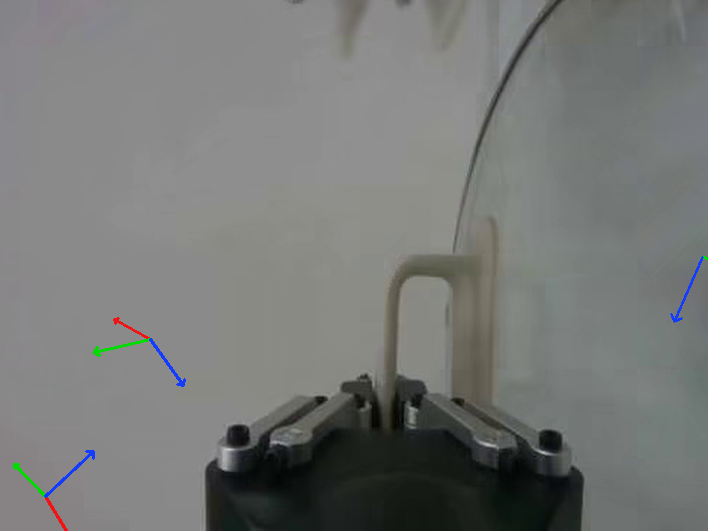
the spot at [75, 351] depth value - 486 mm.
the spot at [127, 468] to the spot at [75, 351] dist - 130 mm.
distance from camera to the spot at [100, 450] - 488 mm.
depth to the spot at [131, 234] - 464 mm.
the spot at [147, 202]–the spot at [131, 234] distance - 36 mm.
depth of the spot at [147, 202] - 458 mm.
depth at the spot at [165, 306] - 460 mm.
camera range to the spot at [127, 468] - 483 mm.
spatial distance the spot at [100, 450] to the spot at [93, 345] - 110 mm.
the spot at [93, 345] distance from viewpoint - 481 mm.
